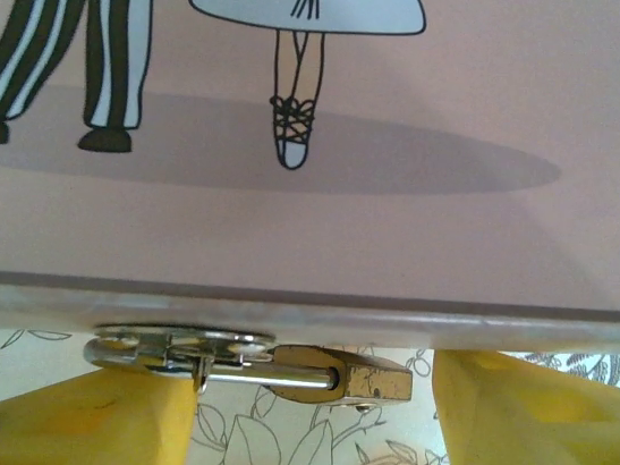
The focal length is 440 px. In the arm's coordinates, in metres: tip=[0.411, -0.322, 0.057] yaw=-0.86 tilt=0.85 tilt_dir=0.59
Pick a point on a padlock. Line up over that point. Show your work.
Padlock: at (364, 377)
Going straight down, the gripper lands at: (313, 366)
Error right in the picture: about 0.013 m
Error up in the picture: about -0.002 m
Picture right, in the arm's axes = (cos(yaw), sin(yaw)) = (cos(-0.86), sin(-0.86)) = (0.652, -0.758)
Picture up, in the arm's axes = (-sin(yaw), cos(yaw)) = (0.758, 0.652)
Move = error right * picture right + error up * picture up = 0.013 * (0.652, -0.758) + (-0.002) * (0.758, 0.652) = (0.007, -0.011) m
Target = tip + move = (0.411, -0.322) + (0.007, -0.011) = (0.418, -0.333) m
Distance to move = sqrt(0.007^2 + (-0.011)^2) = 0.013 m
Already lined up (within 0.02 m)? 0.013 < 0.02, so yes
